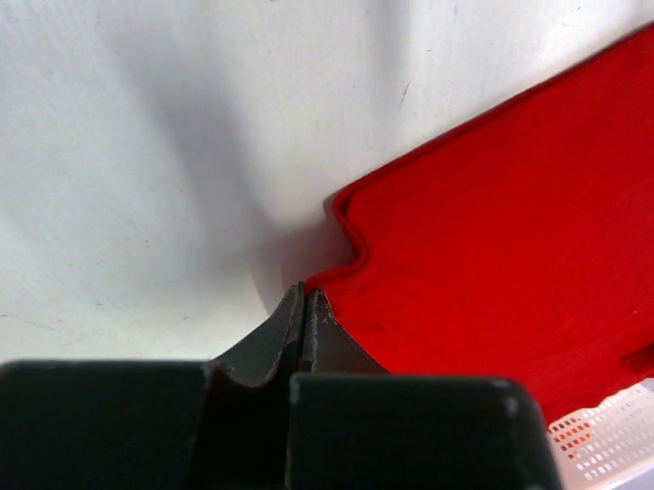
* **pixel [377, 65] depth (from camera):** 5.3 inches
* **camera range to pixel [340, 293]:** 8.2 inches
* **nearer the camera, pixel [297, 253] or pixel [558, 256]:** pixel [297, 253]
* **pixel [297, 253] to pixel [39, 305] dist:** 4.1 inches
* **distance to pixel [396, 365] minus distance to pixel [39, 305]:** 5.5 inches
* **camera-to-pixel [441, 373] distance:** 12.9 inches
